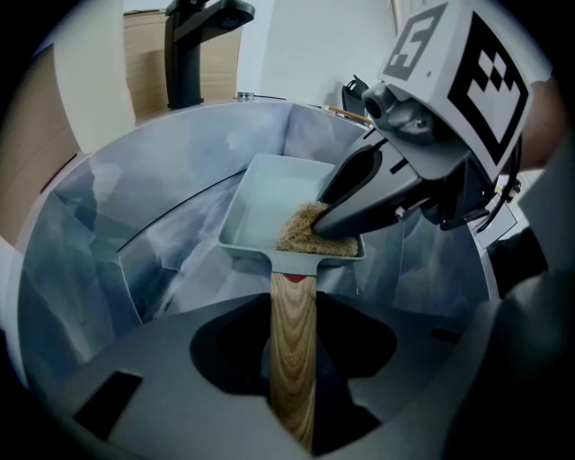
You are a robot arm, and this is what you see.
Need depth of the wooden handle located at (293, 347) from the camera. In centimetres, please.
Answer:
7.3 centimeters
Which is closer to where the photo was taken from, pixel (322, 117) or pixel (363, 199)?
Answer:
pixel (363, 199)
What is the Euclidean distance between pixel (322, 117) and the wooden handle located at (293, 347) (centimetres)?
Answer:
34.7 centimeters
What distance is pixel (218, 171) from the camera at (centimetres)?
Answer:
21.6 centimeters
